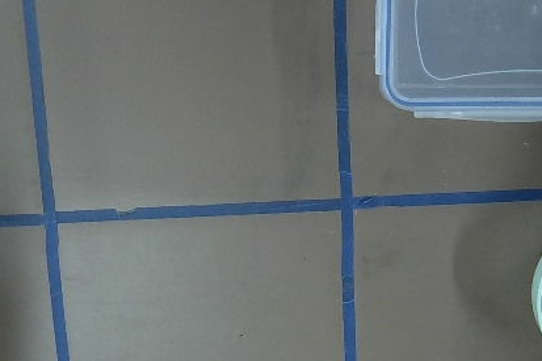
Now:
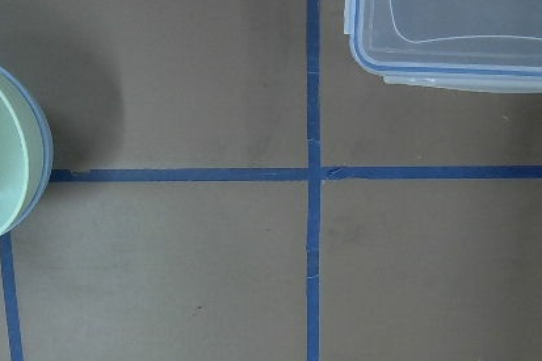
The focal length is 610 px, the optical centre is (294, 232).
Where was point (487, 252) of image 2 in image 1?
[514, 272]
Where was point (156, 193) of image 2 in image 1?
[198, 228]
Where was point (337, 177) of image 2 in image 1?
[369, 206]
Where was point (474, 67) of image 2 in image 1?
[498, 100]
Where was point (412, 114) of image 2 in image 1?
[437, 145]
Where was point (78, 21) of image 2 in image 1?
[122, 71]
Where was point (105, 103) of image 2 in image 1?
[149, 145]
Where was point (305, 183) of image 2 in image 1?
[338, 213]
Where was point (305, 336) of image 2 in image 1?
[343, 360]
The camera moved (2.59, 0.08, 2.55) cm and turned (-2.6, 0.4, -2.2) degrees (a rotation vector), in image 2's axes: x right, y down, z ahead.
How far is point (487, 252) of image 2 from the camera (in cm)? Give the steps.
Same point in image 1: (514, 272)
Lens distortion: small
With the camera's turn undone = (514, 272) rotated by (2.6, -0.4, 2.2) degrees = (508, 252)
Disparity in x = 508 - 487 = 21 px
Pixels from centre = 508 - 294 = 214 px
Depth = (focal length * move right - pixels from centre * move ahead) / disparity = (610 * 2.59 - 214 * 2.55) / 21 = (1579.9 - 545.7) / 21 = 1034.2 / 21 = 49.2 cm
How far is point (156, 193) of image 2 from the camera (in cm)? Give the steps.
Same point in image 1: (198, 228)
Lens distortion: small
With the camera's turn undone = (198, 228) rotated by (2.6, -0.4, 2.2) degrees = (194, 197)
Disparity in x = 194 - 156 = 38 px
Pixels from centre = 194 - 294 = -100 px
Depth = (focal length * move right - pixels from centre * move ahead) / disparity = (610 * 2.59 - (-100) * 2.55) / 38 = (1579.9 - (-255)) / 38 = 1834.9 / 38 = 48.3 cm
